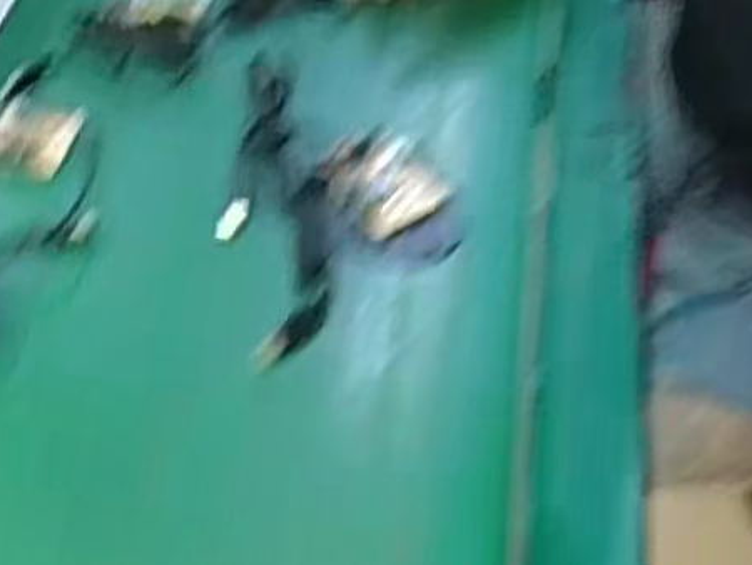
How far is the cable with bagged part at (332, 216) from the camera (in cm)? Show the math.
Endpoints: (263, 55), (263, 371)
Actual size ≈ 19.4 cm
Size in pixels = 371 − 55 = 316 px
Focal length ≈ 1070 px
Depth = focal length × actual size / size in pixels = 1070 × 19.4 / 316 = 65.7 cm
